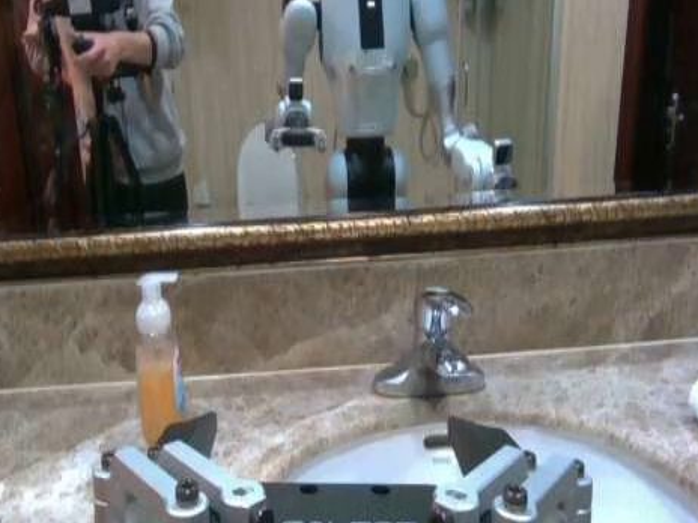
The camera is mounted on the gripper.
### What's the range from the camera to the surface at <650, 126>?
approximately 75.5 in

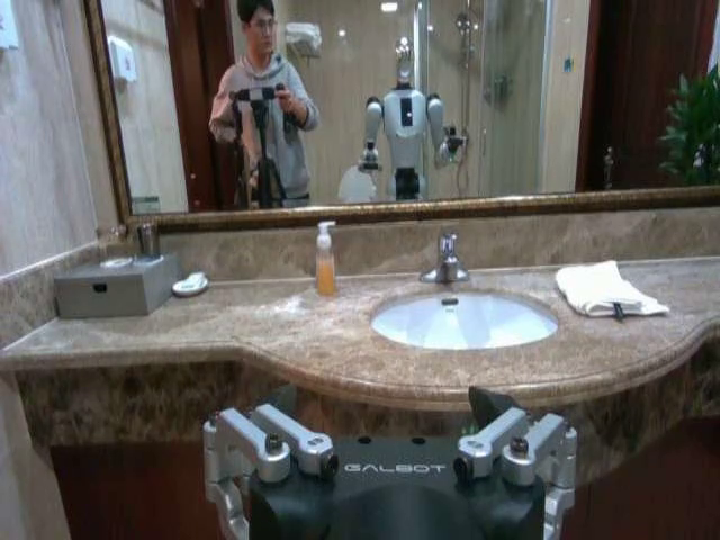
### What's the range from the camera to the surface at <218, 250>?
approximately 42.3 in

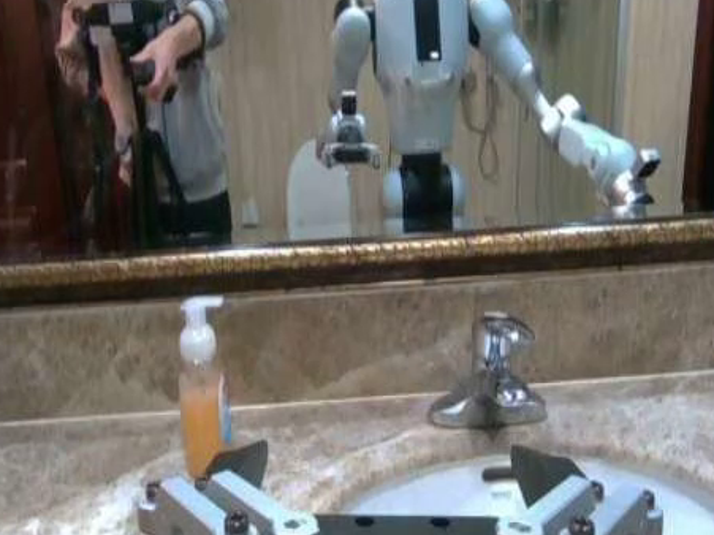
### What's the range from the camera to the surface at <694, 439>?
approximately 24.1 in

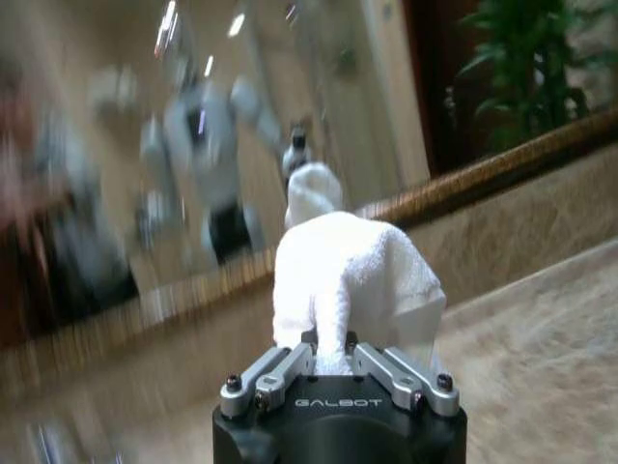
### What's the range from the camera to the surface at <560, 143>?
approximately 19.2 in

